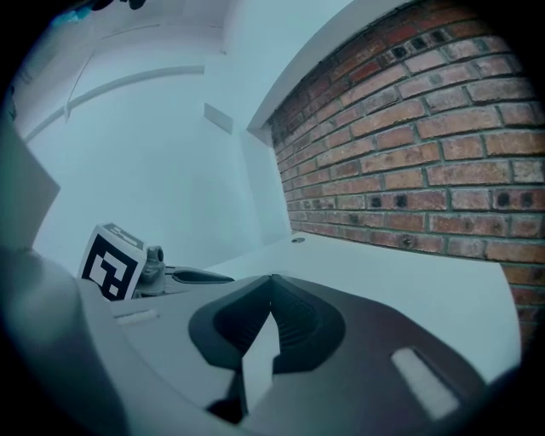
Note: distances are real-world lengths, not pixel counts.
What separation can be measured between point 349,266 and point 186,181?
865 millimetres

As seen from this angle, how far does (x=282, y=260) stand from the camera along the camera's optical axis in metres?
0.451

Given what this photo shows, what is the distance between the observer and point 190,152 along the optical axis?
65.0cm

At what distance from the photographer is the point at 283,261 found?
44.5 centimetres

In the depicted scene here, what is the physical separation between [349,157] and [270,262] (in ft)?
1.507

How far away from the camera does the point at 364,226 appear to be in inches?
15.19

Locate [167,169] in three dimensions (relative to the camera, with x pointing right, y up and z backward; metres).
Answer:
(-0.616, 0.277, -0.601)

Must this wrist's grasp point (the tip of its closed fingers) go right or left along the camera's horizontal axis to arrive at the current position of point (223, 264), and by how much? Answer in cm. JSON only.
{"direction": "left", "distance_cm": 20.5}

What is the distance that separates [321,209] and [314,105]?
0.440 metres

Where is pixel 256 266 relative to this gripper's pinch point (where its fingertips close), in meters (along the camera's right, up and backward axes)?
(-0.052, -0.128, -0.335)

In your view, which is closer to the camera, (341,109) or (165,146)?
(341,109)

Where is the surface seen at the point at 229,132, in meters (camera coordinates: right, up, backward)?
(-0.287, 0.552, -0.733)

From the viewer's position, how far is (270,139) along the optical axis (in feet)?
2.377

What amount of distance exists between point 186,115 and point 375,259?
1.194m

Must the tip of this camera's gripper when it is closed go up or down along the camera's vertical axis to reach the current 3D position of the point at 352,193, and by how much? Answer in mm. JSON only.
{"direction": "up", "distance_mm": 132}

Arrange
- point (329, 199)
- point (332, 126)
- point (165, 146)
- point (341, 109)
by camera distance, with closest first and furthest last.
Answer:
1. point (341, 109)
2. point (332, 126)
3. point (329, 199)
4. point (165, 146)

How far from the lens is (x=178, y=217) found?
646 mm

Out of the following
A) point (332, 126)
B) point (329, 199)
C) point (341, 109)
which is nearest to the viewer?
point (341, 109)

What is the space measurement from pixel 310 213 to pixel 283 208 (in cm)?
21.0

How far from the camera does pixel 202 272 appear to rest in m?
0.178

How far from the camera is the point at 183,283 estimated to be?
0.418 feet

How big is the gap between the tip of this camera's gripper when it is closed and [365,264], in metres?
0.337

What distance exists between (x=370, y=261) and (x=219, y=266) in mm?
550

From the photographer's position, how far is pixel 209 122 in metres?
0.677

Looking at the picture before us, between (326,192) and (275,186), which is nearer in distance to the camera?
(326,192)

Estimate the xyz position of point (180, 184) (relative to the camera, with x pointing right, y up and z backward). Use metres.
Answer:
(-0.534, 0.186, -0.642)

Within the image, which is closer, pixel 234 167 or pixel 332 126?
pixel 332 126
